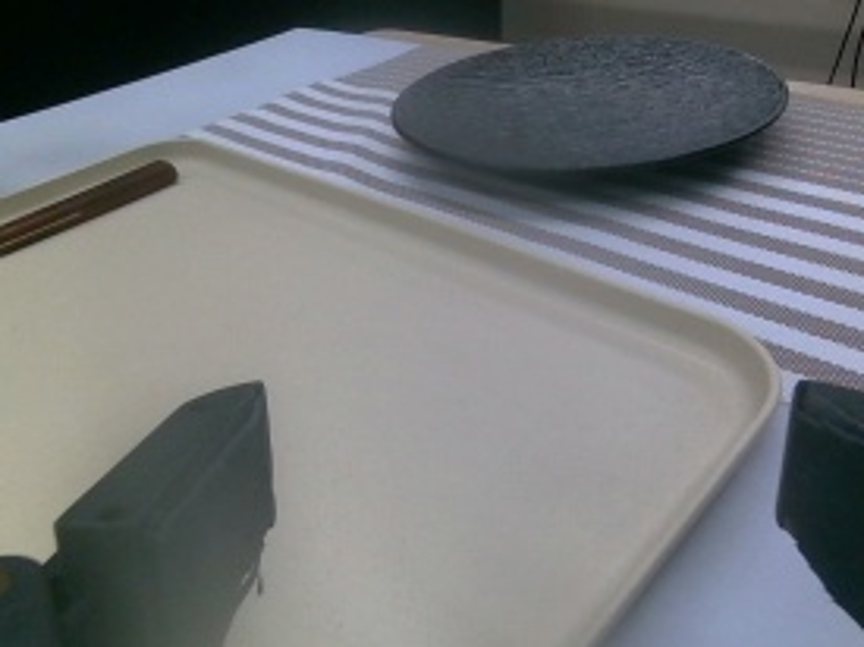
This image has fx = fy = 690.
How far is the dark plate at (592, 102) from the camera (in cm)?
35.8
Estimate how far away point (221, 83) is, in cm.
53.6
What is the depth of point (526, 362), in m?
0.223
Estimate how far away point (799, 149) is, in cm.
33.8
